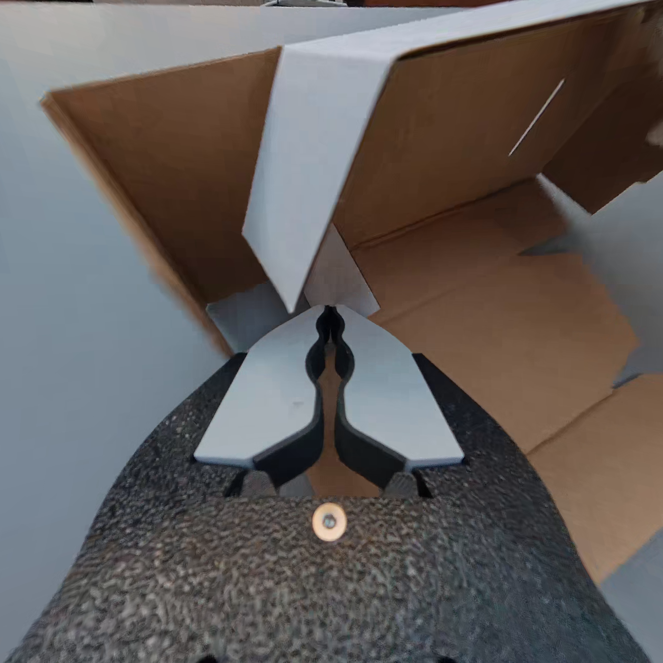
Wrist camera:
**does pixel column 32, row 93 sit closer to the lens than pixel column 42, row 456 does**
No

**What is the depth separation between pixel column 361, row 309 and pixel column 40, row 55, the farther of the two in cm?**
Approximately 2.6 centimetres

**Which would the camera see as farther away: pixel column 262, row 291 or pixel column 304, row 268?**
Pixel column 262, row 291

